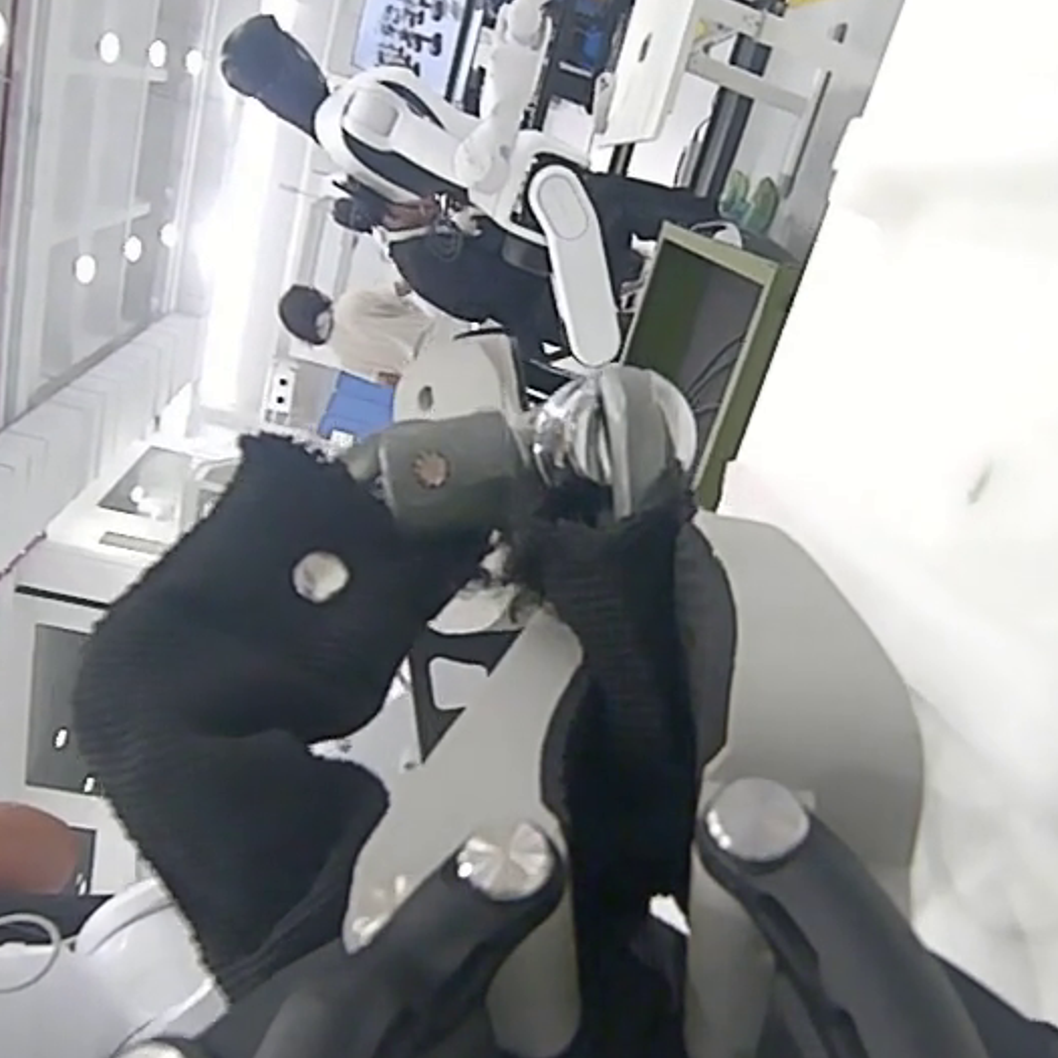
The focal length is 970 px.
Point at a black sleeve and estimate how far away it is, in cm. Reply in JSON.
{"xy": [208, 676], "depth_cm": 11.0}
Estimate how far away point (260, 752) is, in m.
0.11
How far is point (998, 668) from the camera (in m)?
0.24
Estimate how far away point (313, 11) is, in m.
5.43
